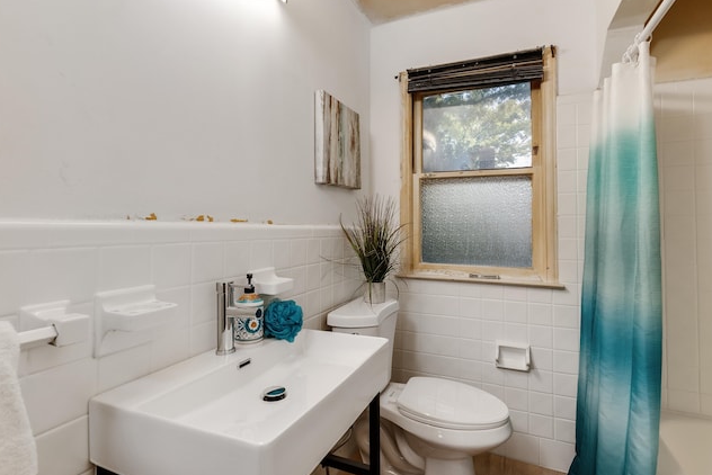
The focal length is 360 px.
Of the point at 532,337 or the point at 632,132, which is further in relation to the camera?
the point at 532,337

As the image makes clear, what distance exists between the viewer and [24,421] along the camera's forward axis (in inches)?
19.0

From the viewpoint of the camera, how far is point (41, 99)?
66 centimetres

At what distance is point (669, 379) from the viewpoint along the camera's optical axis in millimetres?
1697

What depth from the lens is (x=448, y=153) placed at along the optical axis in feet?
6.82

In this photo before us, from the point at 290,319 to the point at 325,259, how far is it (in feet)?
1.61

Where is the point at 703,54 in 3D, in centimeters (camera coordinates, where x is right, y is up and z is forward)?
(158, 83, 163)

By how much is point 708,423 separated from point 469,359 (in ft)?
3.37

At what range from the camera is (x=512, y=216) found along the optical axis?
1946 millimetres

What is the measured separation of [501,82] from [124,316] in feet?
6.35

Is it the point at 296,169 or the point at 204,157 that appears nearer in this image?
the point at 204,157

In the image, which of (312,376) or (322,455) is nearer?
(322,455)

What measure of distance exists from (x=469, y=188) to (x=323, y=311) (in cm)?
109

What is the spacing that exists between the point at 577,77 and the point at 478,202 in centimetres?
75

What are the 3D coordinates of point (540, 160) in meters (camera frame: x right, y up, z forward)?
(0.96, 0.40, 1.87)

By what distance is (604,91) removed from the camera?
150 centimetres

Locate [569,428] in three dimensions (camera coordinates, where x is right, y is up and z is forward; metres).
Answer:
(1.03, -0.92, 1.73)

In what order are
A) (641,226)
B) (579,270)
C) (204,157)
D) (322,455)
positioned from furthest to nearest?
(579,270), (641,226), (204,157), (322,455)

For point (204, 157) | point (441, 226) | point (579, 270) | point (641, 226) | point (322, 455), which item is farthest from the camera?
point (441, 226)

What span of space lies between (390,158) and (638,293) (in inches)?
53.1

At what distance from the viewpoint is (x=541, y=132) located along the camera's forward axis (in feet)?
6.13

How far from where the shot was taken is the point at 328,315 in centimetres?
152

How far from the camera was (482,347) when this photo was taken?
1887mm
